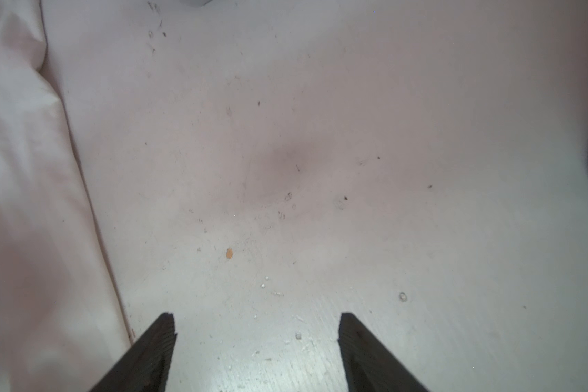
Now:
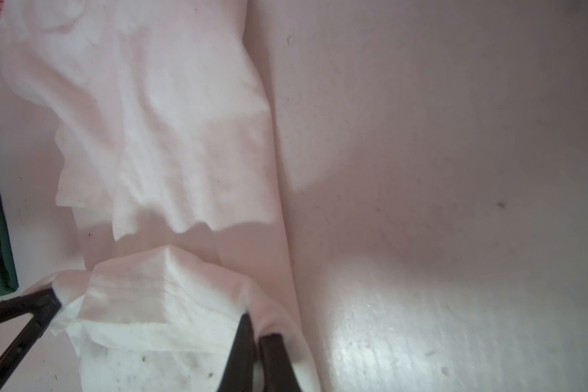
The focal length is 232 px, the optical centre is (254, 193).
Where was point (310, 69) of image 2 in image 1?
[77, 100]
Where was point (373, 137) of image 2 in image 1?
[105, 125]
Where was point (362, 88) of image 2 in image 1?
[98, 105]
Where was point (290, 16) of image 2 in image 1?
[67, 78]
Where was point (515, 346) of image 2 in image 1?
[162, 197]
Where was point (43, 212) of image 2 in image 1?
out of view
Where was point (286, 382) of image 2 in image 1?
on the gripper
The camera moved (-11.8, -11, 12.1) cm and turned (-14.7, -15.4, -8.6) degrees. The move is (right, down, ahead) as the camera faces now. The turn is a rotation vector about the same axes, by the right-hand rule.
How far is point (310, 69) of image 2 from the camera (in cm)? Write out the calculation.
Match in image 1: (77, 100)
Lens distortion: small, but non-square pixels can throw off triangulation
Estimated depth ~ 11.0 cm
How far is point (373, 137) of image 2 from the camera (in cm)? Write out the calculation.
Match in image 1: (105, 125)
Lens distortion: small
With the camera's turn undone = (105, 125) rotated by (14.7, 15.4, 8.6) degrees = (185, 49)
Parallax in x = 185 - 373 = -188 px
Pixels from centre = 185 - 254 = -69 px
Depth = (focal length * move right - pixels from centre * move ahead) / parallax = (232 * (-11.8) - (-69) * 12.1) / (-188) = (-2737.6 - (-834.9)) / (-188) = -1902.7 / (-188) = 10.1 cm
